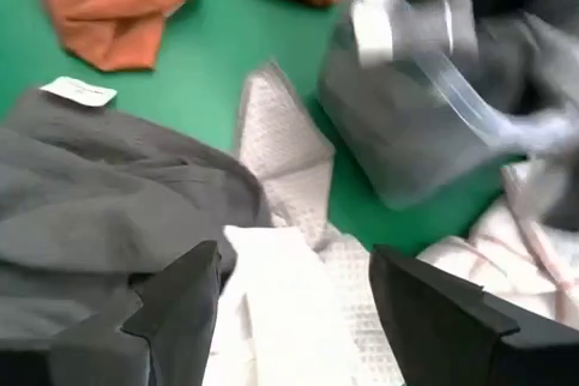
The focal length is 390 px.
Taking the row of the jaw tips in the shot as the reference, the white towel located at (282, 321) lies below it.
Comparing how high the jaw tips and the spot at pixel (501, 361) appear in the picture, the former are higher.
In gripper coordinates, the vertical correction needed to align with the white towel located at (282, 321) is 108mm down.
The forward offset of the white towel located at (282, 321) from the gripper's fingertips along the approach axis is 105mm.
